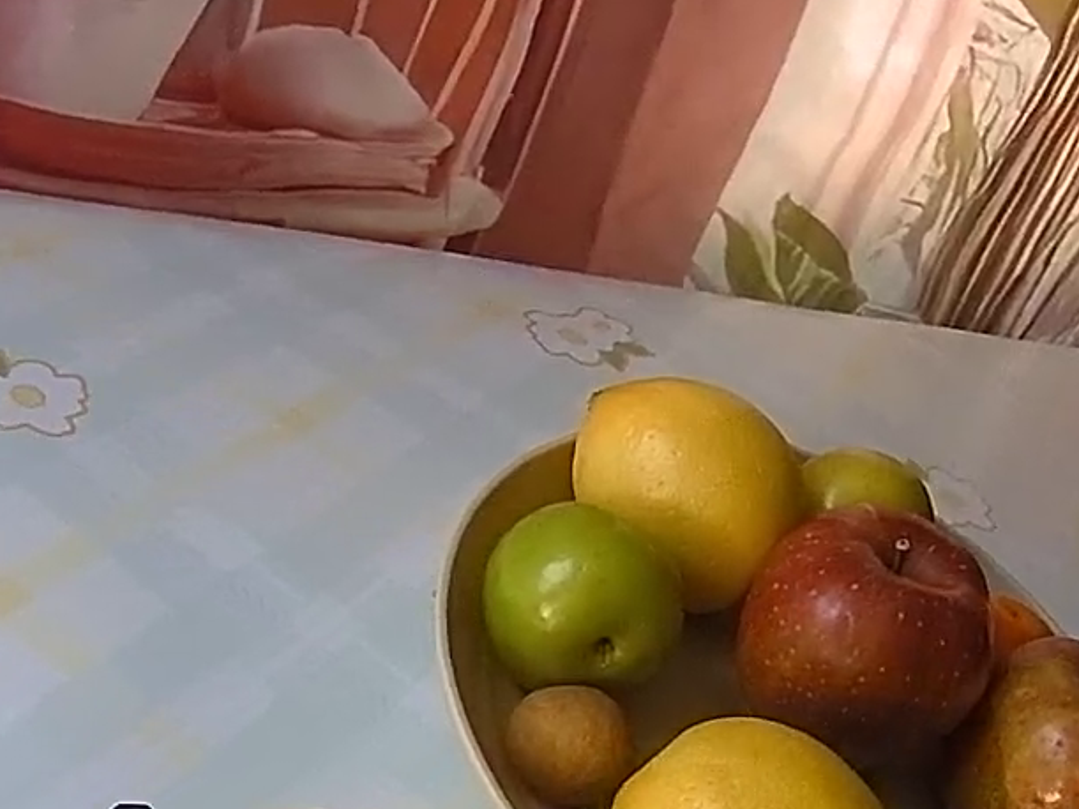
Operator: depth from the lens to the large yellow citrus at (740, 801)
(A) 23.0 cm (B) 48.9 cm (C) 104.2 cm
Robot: (A)
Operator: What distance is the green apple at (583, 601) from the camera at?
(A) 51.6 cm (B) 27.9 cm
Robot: (B)
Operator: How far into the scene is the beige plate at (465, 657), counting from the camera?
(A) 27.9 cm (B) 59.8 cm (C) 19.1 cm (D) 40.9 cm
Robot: (A)
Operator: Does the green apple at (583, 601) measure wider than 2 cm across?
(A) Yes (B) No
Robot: (A)
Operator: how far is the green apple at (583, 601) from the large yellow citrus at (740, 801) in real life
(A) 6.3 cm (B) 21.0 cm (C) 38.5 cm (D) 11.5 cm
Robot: (A)
